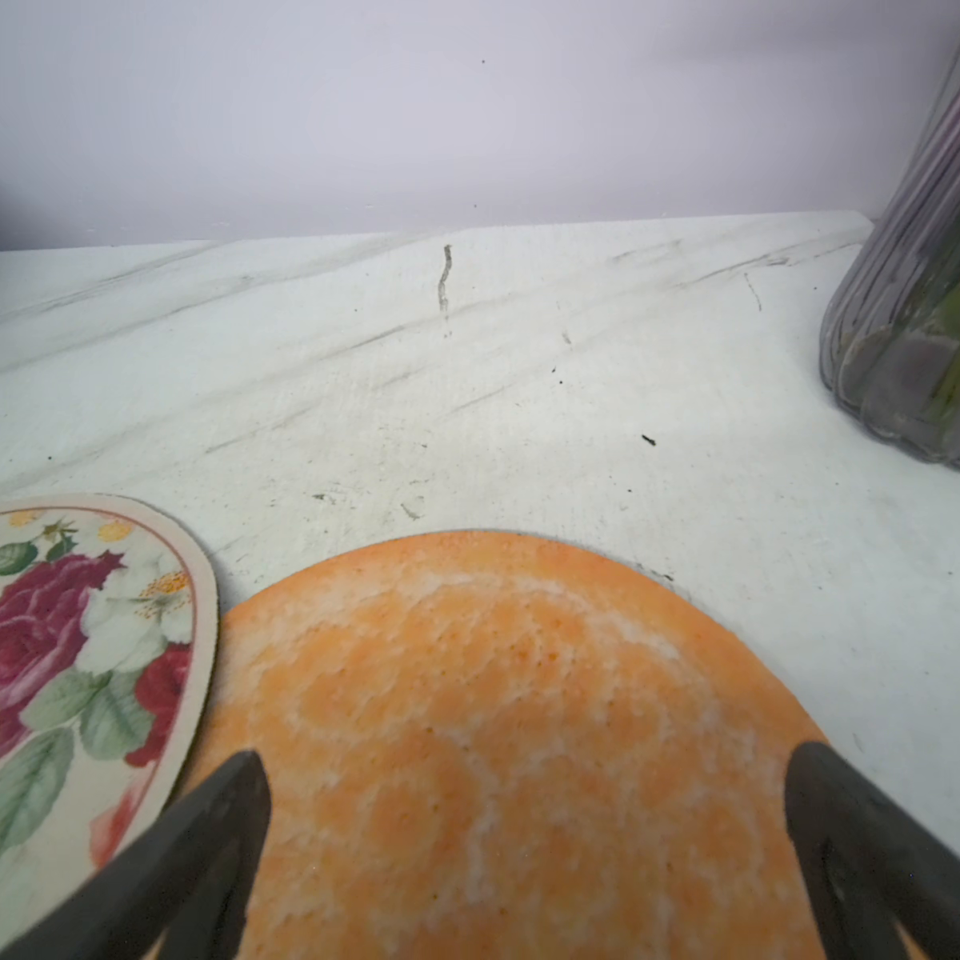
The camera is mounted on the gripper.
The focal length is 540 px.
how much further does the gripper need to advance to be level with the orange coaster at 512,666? 5.9 centimetres
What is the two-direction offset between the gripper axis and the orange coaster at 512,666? left by 0.4 centimetres; down by 3.3 centimetres
